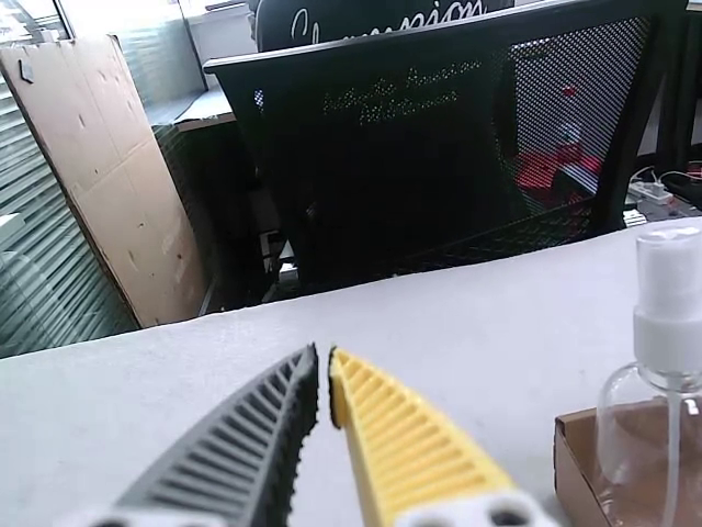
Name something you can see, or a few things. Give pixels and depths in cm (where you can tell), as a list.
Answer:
- leaning cardboard sheet (104, 175): 90.4 cm
- black mesh chair (461, 142)

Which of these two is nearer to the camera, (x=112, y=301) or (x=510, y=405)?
(x=510, y=405)

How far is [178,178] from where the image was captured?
1.214 meters

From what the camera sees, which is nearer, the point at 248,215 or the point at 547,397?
the point at 547,397

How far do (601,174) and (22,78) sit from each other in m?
0.817

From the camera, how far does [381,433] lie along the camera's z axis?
0.093 metres

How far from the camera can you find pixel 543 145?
54.7cm

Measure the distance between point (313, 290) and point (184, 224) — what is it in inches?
25.31

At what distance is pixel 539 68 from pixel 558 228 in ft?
0.711

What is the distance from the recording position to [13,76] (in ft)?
2.366

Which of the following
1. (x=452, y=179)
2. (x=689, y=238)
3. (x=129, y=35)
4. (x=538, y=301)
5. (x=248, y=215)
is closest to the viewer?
(x=689, y=238)

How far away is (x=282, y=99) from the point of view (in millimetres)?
486

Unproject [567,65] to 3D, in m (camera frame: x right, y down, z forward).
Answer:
(0.210, -0.194, 0.483)

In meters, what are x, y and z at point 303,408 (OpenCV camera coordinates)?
(-0.010, 0.031, 0.107)

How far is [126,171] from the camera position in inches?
38.71

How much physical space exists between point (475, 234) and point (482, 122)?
15.3 cm

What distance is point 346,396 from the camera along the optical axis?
10.6 cm

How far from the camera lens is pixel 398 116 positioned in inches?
20.07
